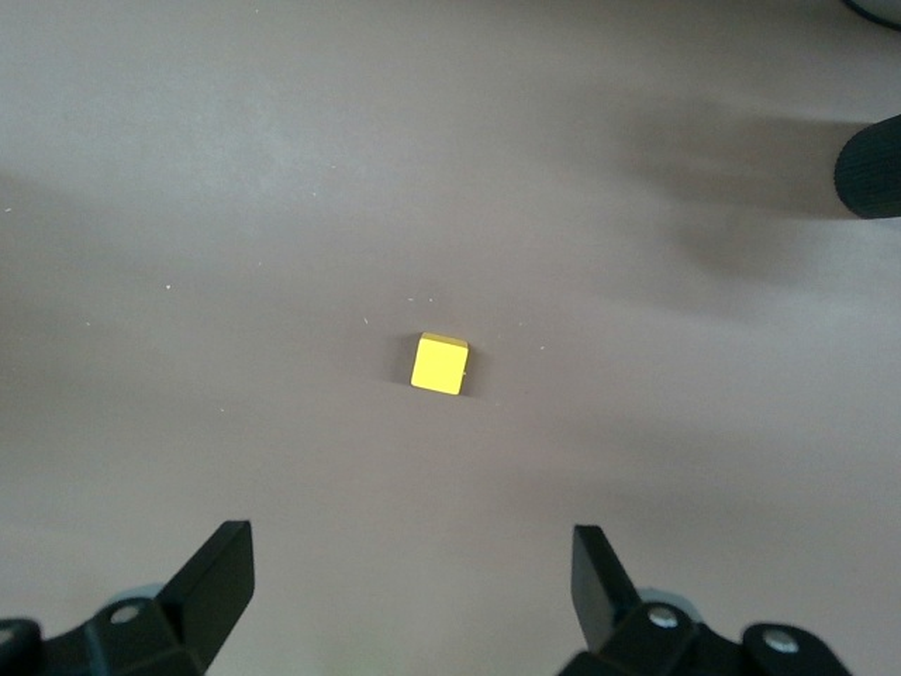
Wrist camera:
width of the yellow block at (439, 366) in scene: 51 millimeters.
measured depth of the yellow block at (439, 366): 563 millimeters.
